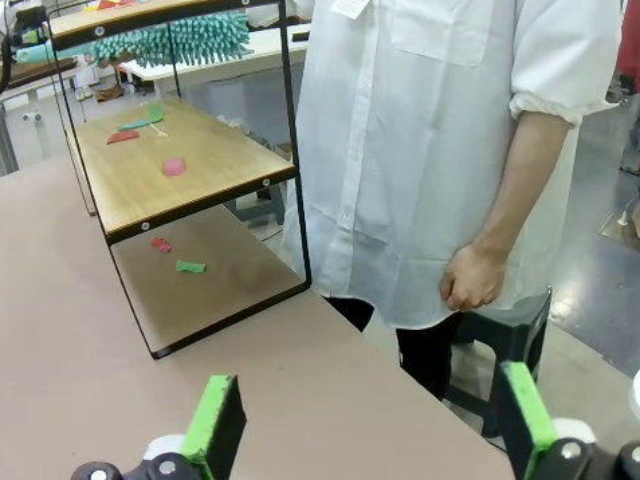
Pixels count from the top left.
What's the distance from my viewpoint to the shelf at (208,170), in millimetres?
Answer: Around 511 millimetres.
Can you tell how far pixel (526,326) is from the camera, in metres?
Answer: It's roughly 1.095 metres from the lens.
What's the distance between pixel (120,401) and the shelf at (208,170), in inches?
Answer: Straight line: 10.3 inches.
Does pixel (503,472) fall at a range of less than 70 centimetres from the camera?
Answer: Yes
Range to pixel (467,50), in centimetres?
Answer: Looks like 49.1 centimetres.
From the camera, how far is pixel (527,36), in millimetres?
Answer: About 451 millimetres from the camera.
